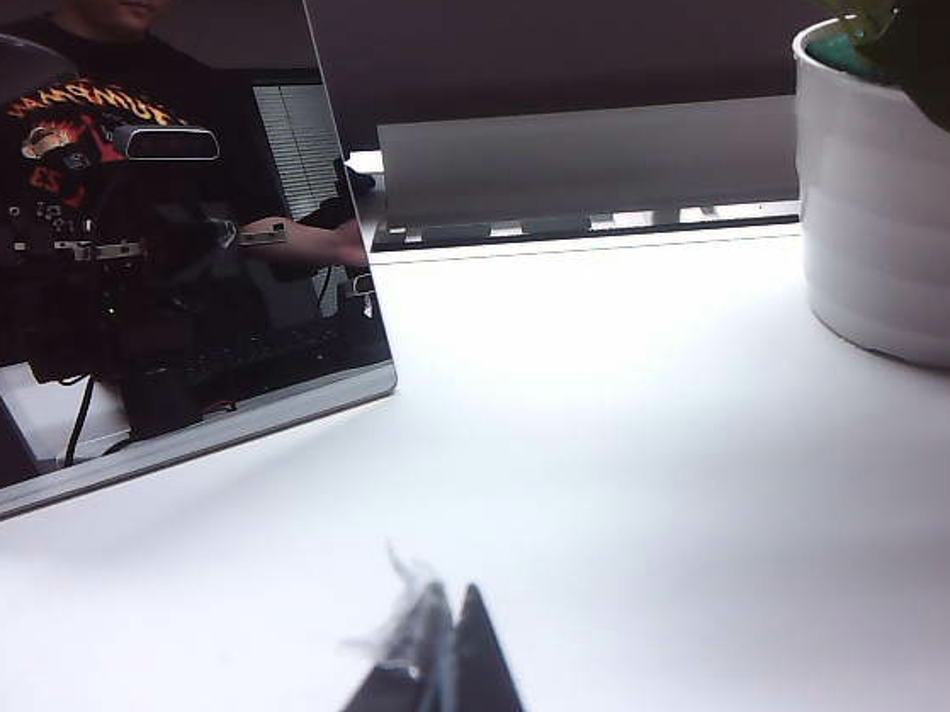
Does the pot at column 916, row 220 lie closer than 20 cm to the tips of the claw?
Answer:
Nope.
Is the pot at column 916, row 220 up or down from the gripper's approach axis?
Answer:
Down.
